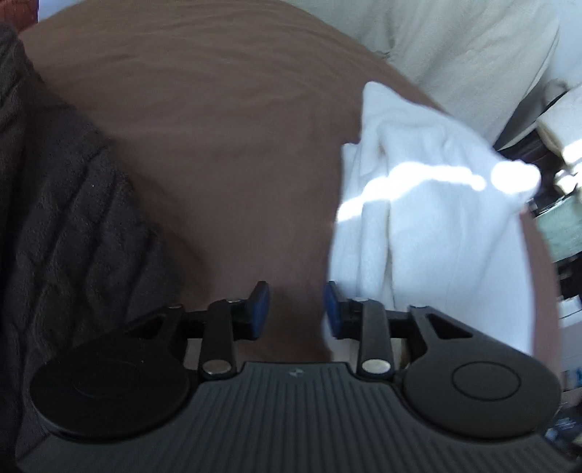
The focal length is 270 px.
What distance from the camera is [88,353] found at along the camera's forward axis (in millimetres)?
60

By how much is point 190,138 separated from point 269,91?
0.119 m

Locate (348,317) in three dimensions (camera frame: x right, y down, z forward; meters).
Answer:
(0.021, 0.031, 0.103)

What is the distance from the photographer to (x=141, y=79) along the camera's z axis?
0.711ft

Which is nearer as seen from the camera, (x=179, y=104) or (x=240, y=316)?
(x=240, y=316)

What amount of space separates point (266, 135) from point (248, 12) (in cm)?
31.6

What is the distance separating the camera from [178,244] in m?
0.176

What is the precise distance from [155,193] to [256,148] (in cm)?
9.6

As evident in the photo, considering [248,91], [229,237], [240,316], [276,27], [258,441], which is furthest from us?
[276,27]

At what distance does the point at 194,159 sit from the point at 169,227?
0.062 metres

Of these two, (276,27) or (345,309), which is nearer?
(345,309)

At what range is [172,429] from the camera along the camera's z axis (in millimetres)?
43

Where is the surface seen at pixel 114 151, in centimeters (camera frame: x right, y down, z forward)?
(-14.4, -6.9, 17.8)

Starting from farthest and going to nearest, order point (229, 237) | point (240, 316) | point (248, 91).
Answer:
point (248, 91) → point (229, 237) → point (240, 316)

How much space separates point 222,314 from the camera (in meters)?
0.091

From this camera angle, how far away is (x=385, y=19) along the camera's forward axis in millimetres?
555

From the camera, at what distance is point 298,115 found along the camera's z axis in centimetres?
27.2

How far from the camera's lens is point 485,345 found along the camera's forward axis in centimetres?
6.3

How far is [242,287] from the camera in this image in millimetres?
179

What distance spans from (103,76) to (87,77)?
20 mm

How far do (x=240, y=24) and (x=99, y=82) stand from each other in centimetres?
23.9

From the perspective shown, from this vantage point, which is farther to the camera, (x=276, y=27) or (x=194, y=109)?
(x=276, y=27)

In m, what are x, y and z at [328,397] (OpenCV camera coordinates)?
(0.008, 0.036, 0.055)
